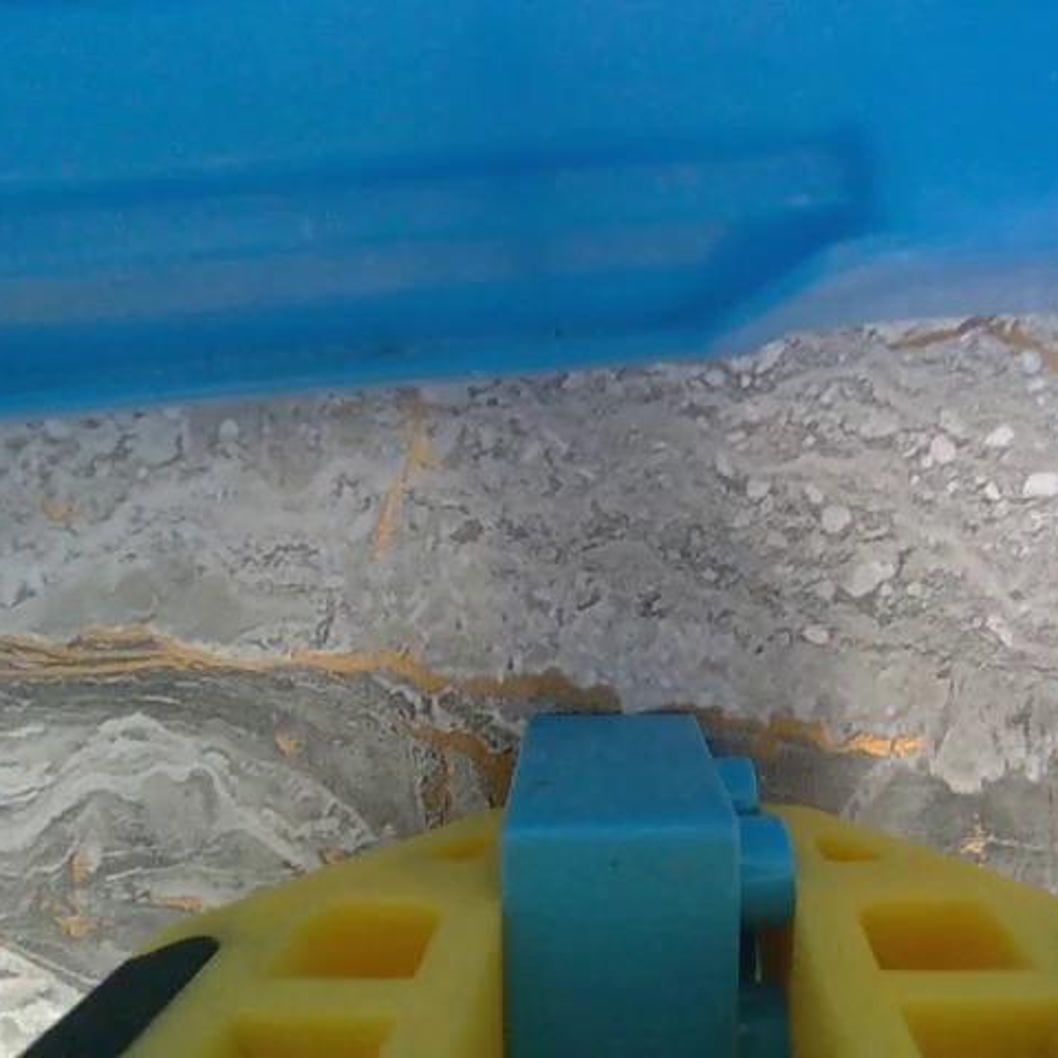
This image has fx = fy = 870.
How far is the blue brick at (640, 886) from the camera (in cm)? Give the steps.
True span ≈ 2.3 cm
Edge pixels: (501, 886), (790, 886)
Span in the image = 790 - 501 = 289 px
Distance = focal length · true span / span in the image = 870 · 2.3 / 289 = 6.9 cm
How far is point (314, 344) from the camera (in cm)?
6.5
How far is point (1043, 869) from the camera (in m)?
0.103
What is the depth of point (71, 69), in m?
0.039
